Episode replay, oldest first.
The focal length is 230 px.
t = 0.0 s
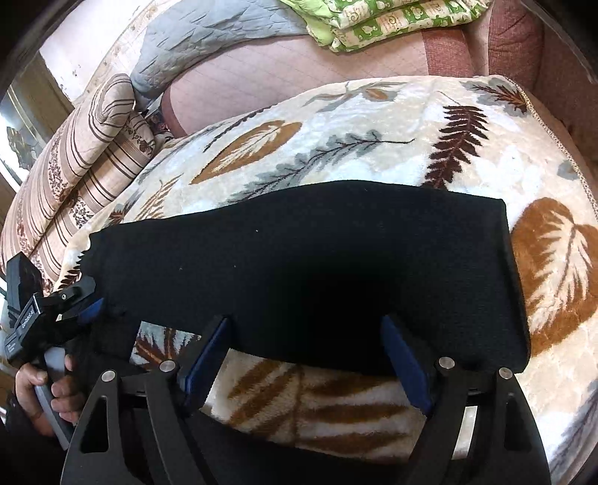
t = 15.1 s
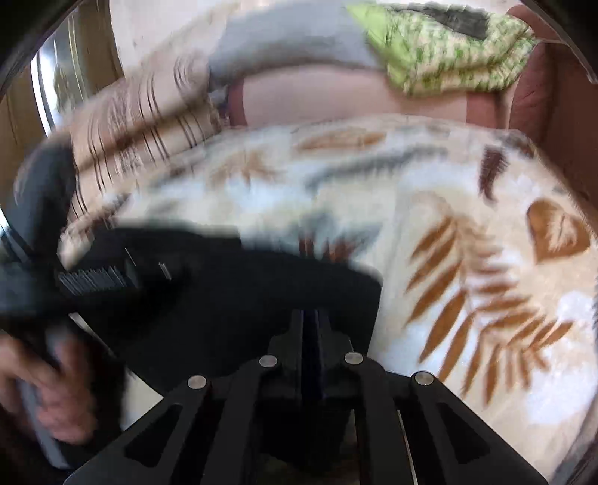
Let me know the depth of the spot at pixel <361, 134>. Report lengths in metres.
around 0.365 m
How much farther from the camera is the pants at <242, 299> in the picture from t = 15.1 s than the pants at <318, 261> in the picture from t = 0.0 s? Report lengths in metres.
0.024 m
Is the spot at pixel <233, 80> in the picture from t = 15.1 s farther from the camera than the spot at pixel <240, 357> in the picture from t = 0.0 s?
yes
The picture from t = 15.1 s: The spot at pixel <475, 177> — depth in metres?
around 0.214 m
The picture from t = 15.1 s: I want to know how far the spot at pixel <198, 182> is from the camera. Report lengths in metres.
around 0.325 m
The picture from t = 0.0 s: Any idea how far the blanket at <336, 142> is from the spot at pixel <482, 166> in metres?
around 0.141 m
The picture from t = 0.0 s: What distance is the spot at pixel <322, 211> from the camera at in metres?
around 0.138 m
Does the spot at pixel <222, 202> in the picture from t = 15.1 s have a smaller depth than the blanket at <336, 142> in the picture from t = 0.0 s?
no
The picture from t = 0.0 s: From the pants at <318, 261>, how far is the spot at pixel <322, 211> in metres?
around 0.033 m
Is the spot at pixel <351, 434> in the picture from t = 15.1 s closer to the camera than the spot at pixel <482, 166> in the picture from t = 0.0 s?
yes
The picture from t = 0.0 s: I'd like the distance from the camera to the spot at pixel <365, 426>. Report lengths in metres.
around 0.088 m
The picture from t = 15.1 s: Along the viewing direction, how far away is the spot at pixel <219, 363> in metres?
around 0.123 m
